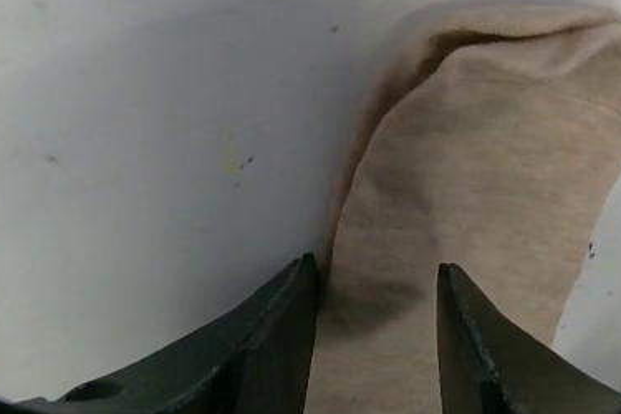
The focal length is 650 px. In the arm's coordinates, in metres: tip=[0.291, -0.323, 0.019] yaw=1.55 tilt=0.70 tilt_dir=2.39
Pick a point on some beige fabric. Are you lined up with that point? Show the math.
Beige fabric: pixel (504, 126)
Going straight down, the gripper lands at: (366, 267)
Offset right in the picture: about 0.034 m
Offset up in the picture: about 0.031 m
Picture right, in the arm's axes = (cos(yaw), sin(yaw)) = (cos(1.55), sin(1.55)) = (0.021, 1.000)
Picture up, in the arm's axes = (-sin(yaw), cos(yaw)) = (-1.000, 0.021)
Move = offset right * picture right + offset up * picture up = 0.034 * (0.021, 1.000) + 0.031 * (-1.000, 0.021) = (-0.030, 0.035) m
Target = tip + move = (0.291, -0.323) + (-0.030, 0.035) = (0.261, -0.288) m
Length of the move = sqrt((-0.030)^2 + 0.035^2) = 0.046 m
Lined up (within 0.02 m)? 0.046 >= 0.02, so no
